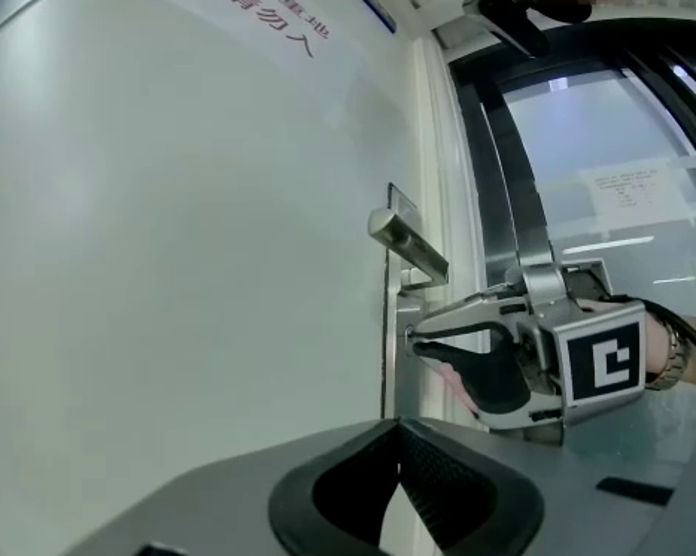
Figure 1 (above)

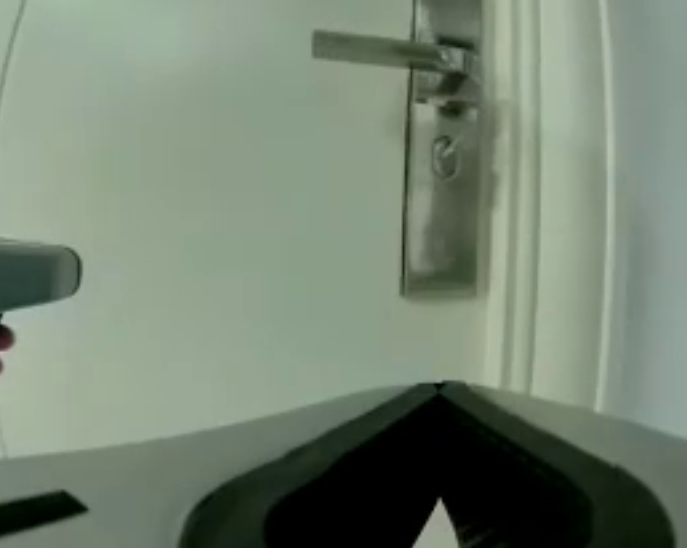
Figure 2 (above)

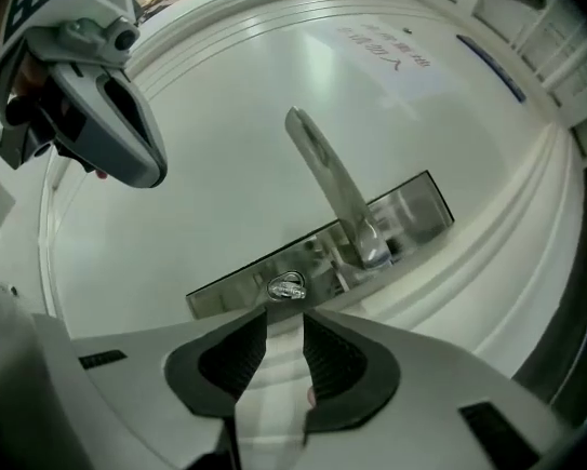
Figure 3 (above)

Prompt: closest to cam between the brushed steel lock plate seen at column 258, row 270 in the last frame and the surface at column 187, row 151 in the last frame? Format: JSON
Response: {"value": "brushed steel lock plate seen at column 258, row 270 in the last frame"}

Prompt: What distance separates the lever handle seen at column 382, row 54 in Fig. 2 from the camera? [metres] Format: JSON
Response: {"value_m": 0.282}

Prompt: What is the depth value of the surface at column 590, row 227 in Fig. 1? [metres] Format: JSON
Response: {"value_m": 0.448}

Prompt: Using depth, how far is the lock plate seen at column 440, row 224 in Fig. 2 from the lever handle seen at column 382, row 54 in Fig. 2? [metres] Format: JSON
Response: {"value_m": 0.158}

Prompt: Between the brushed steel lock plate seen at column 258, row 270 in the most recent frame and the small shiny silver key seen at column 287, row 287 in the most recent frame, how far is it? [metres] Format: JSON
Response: {"value_m": 0.034}

